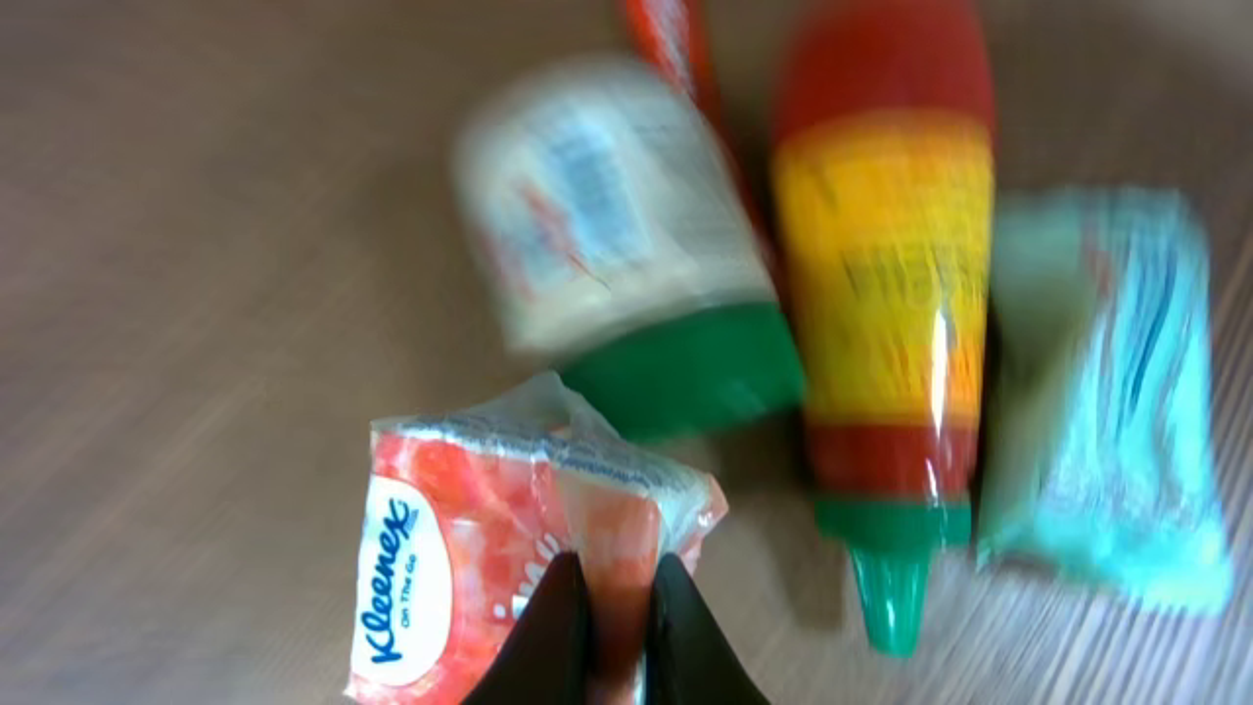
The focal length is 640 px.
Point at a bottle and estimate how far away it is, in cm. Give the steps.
Position in the image: (619, 255)
Edges: (498, 300), (742, 211)
Size in the image = sqrt((742 - 498)^2 + (300 - 211)^2) = 260 px
Actual size ≈ 7.1 cm
Distance = focal length * actual size / size in the image = 640 * 7.1 / 260 = 17.5 cm
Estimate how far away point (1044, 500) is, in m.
0.175
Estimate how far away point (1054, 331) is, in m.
0.187
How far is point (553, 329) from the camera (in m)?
0.166
